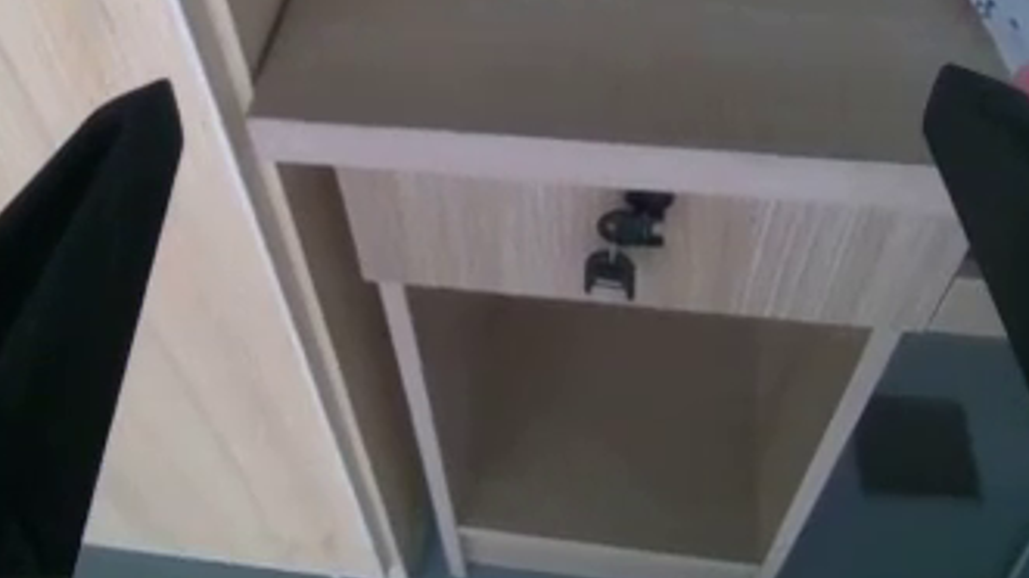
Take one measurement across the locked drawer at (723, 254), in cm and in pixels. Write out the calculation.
Actual span: about 28.2 cm
Edges: (351, 225), (953, 272)
Span in the image = sqrt((953 - 351)^2 + (272 - 225)^2) = 604 px
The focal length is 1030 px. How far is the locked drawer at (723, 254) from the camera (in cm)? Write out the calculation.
Distance = focal length * actual span / span in the image = 1030 * 28.2 / 604 = 48.1 cm
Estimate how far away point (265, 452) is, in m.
0.69
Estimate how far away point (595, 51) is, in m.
0.45
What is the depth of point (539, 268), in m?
0.50
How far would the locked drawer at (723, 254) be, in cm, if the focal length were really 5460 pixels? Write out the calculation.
Distance = focal length * actual span / span in the image = 5460 * 28.2 / 604 = 254.9 cm
